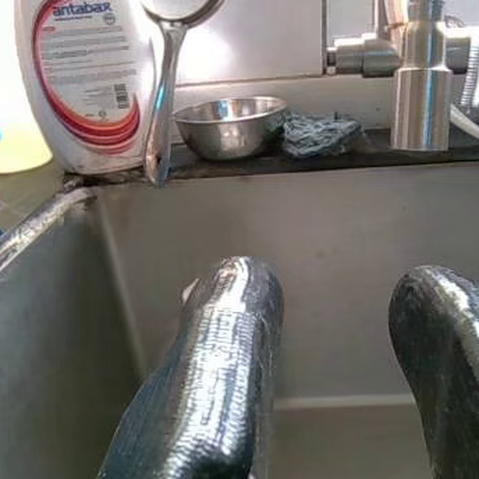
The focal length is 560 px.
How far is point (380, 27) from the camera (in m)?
0.384
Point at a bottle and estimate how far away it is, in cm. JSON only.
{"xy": [82, 46], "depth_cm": 37.6}
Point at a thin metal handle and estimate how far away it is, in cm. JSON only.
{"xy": [156, 151], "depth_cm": 40.8}
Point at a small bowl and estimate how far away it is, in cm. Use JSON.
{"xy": [224, 130], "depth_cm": 40.2}
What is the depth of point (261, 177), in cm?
41.3
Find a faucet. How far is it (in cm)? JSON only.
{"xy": [423, 53], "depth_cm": 22.2}
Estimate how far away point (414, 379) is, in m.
0.091
